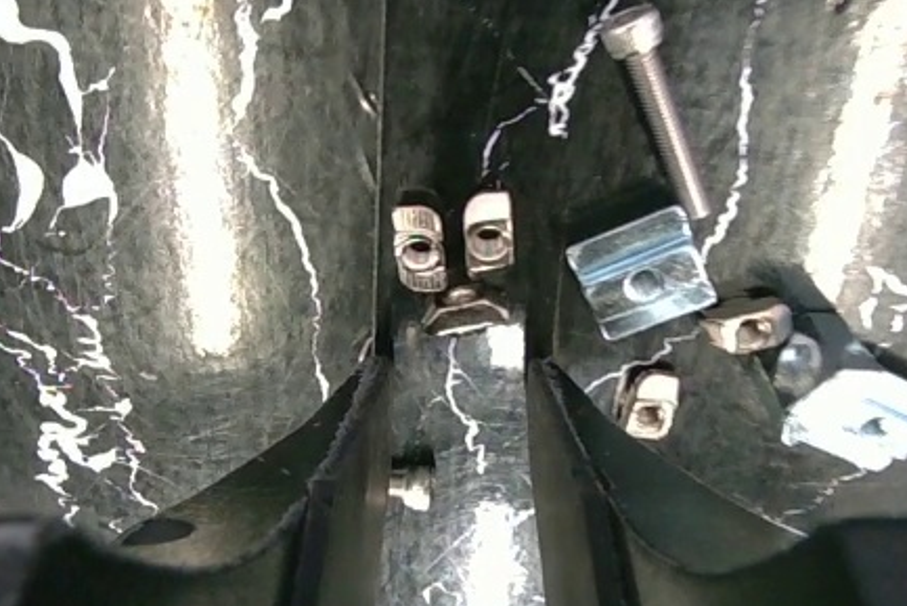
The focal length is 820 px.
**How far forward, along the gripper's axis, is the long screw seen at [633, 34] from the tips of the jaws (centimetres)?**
Roughly 2.1cm

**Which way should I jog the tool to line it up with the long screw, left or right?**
Right

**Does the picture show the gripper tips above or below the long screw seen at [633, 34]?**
Below

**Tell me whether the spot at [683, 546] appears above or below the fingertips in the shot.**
Below

